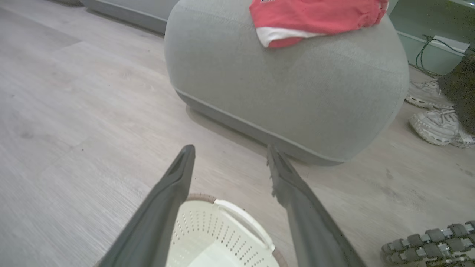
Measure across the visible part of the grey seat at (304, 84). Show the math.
True size: about 56.7 cm
Edges: (167, 70), (405, 95)
Size in pixels = sqrt((405 - 167)^2 + (95 - 70)^2) = 239 px
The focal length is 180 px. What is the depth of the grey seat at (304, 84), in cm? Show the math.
Distance = focal length * true size / size in pixels = 180 * 56.7 / 239 = 42.7 cm
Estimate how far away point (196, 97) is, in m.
0.541
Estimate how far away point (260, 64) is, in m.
0.387
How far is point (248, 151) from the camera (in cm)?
59.1
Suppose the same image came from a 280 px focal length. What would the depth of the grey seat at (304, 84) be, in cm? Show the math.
Distance = focal length * true size / size in pixels = 280 * 56.7 / 239 = 66.4 cm
